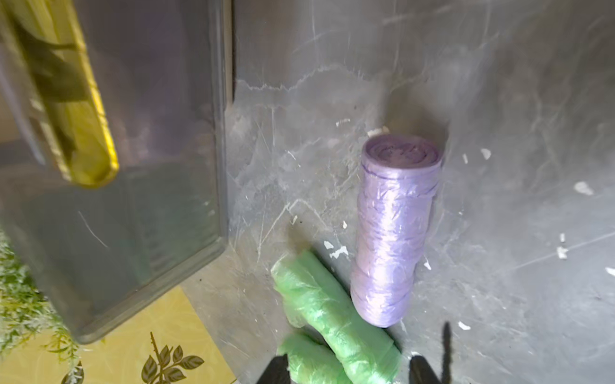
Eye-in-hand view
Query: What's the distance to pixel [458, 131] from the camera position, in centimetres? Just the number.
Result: 14.1
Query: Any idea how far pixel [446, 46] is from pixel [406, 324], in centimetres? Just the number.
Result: 16.7
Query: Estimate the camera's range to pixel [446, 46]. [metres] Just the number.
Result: 0.132
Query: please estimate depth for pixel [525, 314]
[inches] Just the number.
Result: 5.8
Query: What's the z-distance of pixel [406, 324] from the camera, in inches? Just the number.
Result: 8.5
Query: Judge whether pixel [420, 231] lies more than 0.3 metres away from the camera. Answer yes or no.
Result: no
